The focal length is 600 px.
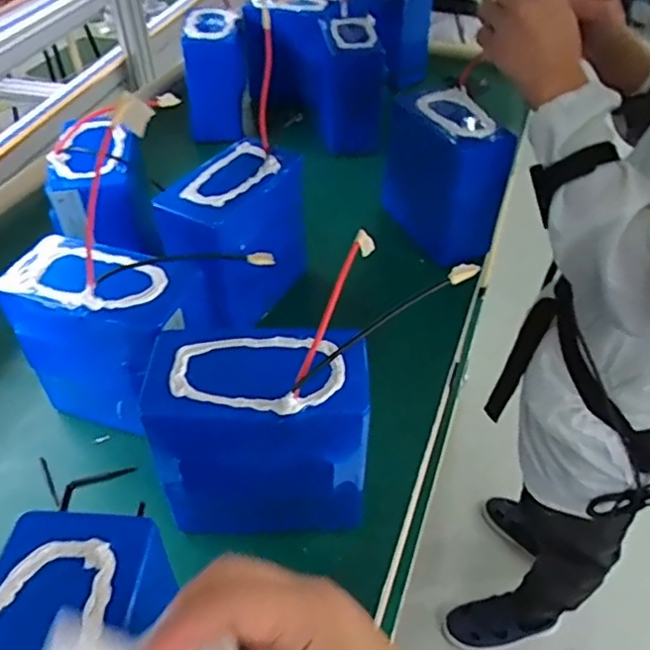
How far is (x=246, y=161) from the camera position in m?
0.558

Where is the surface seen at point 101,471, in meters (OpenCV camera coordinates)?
(-0.182, 0.119, 0.488)

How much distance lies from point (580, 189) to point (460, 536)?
3.305ft

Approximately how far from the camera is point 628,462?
0.750m

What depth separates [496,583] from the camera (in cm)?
130.2

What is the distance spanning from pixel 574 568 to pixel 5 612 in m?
0.928

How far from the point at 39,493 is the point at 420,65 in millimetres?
872

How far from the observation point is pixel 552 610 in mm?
1119

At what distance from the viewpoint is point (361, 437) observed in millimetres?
369

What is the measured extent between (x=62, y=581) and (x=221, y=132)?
718 millimetres

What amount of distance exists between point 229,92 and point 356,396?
0.618 meters

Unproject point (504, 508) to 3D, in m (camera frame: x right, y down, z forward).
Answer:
(0.433, 0.443, 1.440)

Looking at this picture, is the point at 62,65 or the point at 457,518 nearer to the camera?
the point at 457,518

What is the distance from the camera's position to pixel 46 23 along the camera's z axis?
1.713 m

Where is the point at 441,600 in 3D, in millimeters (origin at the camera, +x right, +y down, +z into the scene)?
(247, 586, 1268)

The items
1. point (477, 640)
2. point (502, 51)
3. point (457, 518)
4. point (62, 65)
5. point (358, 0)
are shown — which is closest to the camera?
point (502, 51)

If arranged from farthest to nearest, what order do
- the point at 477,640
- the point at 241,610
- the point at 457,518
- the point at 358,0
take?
the point at 457,518 → the point at 477,640 → the point at 358,0 → the point at 241,610

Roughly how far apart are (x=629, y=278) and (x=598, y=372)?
0.206 m

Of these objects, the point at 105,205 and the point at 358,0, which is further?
the point at 358,0

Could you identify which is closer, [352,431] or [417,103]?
[352,431]

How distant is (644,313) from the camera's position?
0.526 meters

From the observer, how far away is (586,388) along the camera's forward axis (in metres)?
0.726

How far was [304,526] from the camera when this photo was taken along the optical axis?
1.436 ft
